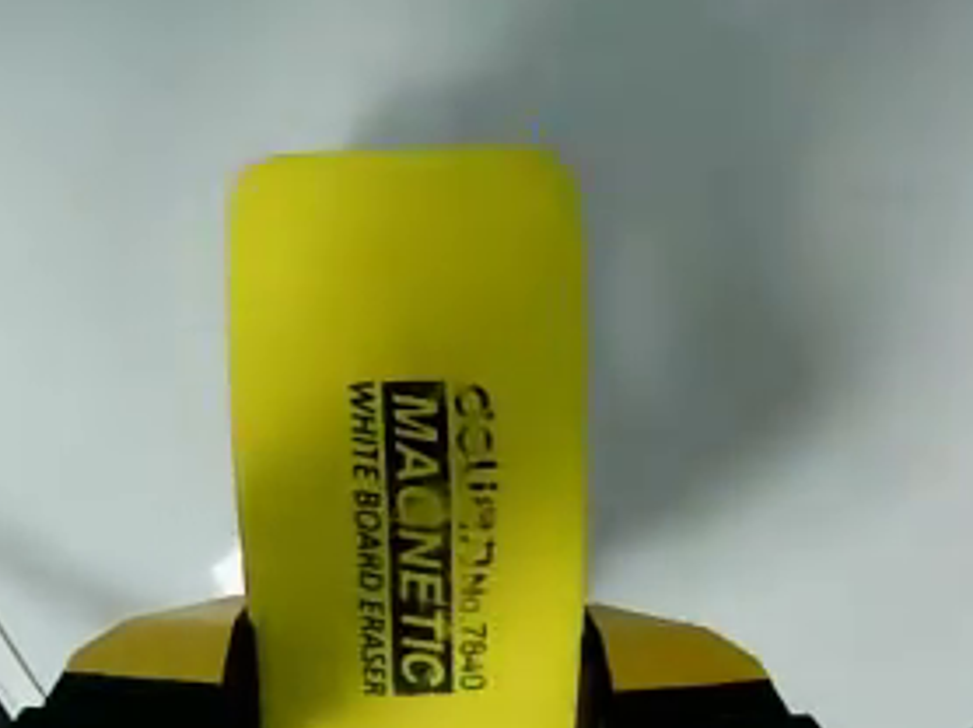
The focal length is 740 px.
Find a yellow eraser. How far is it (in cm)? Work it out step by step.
Position in the image: (404, 285)
Edges: (240, 506), (583, 499)
Size in the image = sqrt((583 - 240)**2 + (506 - 499)**2) = 343 px
Real size ~ 4.3 cm
Depth = focal length * real size / size in the image = 740 * 4.3 / 343 = 9.3 cm
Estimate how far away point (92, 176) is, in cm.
16.0
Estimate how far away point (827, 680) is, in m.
0.140
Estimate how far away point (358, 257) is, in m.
0.089
